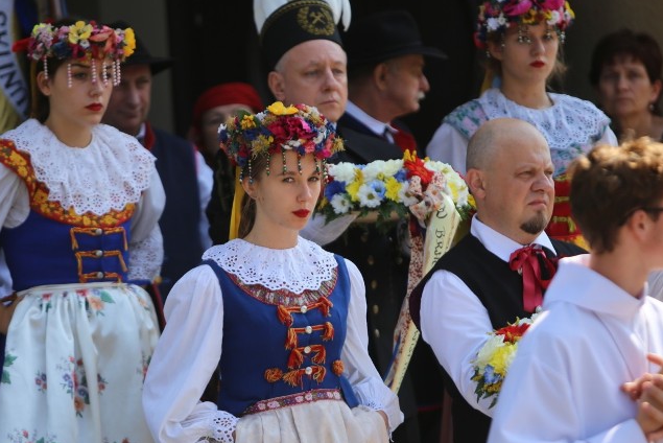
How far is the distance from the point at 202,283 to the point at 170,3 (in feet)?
24.8

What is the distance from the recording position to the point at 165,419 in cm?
807

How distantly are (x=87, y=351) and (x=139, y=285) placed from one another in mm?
807

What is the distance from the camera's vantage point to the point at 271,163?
8687 mm

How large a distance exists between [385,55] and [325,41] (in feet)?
2.98

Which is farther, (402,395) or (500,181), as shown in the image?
(402,395)

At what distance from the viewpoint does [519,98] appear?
11.8m

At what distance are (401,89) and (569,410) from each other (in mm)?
6095

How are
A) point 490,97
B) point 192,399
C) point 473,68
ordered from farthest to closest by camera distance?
point 473,68 → point 490,97 → point 192,399

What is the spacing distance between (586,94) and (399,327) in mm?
4709

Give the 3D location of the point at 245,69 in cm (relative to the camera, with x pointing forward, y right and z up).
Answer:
(1547, -48, 85)

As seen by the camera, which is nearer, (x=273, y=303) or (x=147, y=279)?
(x=273, y=303)

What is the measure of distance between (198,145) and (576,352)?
7.62 m

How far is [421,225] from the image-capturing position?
32.8 ft

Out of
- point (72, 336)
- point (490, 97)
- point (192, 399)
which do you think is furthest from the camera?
point (490, 97)

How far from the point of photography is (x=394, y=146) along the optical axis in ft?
38.6

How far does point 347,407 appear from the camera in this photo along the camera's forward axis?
28.3ft

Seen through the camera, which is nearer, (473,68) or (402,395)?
(402,395)

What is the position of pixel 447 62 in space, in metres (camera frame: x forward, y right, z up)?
(14.75, 0.62, 0.85)

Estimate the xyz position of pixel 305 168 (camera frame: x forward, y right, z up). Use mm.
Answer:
(8703, -82, 167)

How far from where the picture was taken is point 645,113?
12996 mm

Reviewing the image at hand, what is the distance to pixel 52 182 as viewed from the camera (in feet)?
32.3

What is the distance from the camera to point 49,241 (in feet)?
32.3
